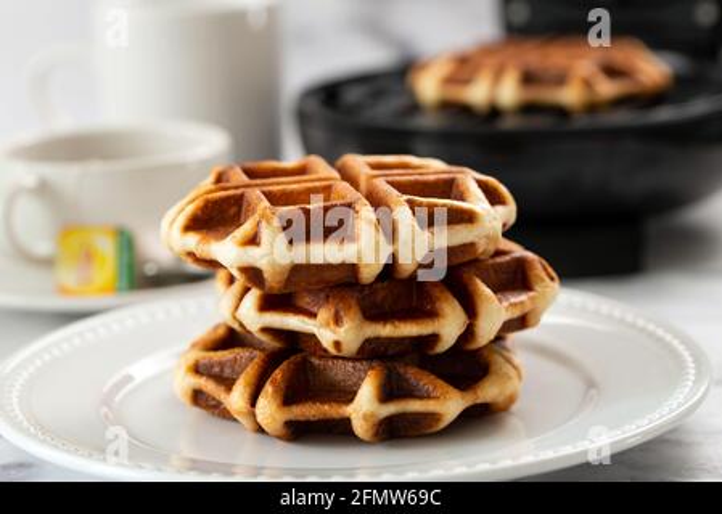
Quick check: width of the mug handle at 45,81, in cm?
Approximately 3.1 centimeters
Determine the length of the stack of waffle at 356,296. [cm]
Approximately 11.8 centimeters
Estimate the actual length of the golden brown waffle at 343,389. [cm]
Approximately 10.4 centimeters
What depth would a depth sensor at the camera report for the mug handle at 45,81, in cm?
Approximately 104.4 centimeters
